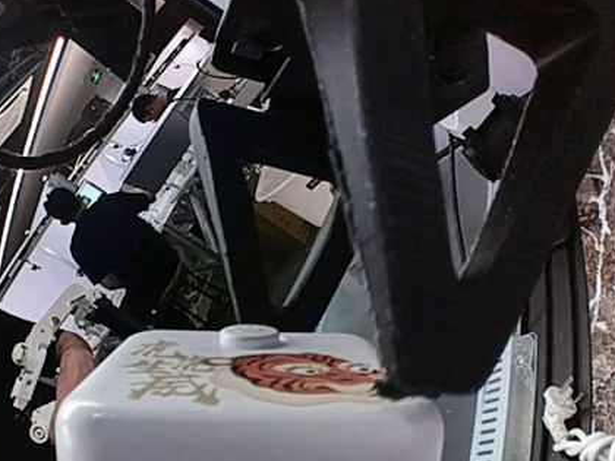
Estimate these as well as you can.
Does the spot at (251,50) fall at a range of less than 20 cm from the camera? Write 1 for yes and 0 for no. 1
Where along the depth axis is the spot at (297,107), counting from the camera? 16.0 cm
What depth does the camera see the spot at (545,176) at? 6.9 cm
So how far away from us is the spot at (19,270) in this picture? 325.2 cm
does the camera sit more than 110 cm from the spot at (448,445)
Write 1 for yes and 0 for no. 0
